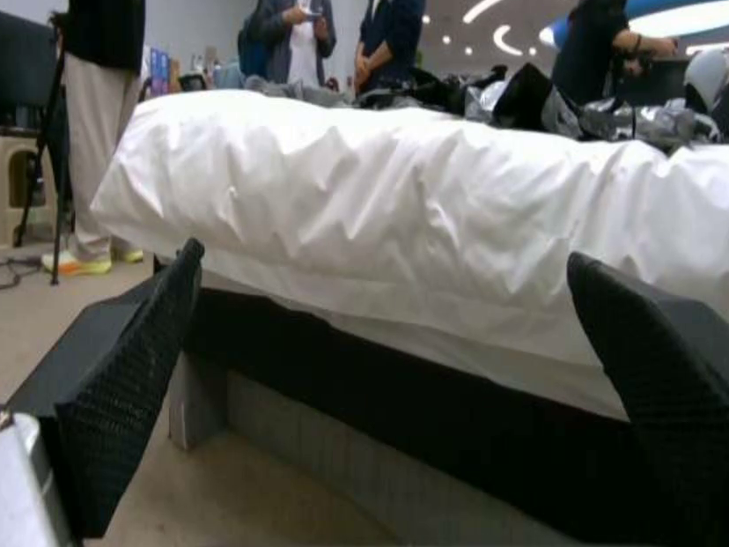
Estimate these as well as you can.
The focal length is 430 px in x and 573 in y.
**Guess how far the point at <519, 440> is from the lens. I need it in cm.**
52.8 cm

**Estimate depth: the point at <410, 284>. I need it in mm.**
527 mm

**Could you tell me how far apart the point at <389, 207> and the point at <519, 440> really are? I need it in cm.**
26.7 cm

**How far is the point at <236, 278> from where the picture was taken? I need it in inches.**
24.7 in

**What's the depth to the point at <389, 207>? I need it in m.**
0.527 m

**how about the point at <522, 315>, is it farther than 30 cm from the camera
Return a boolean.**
True

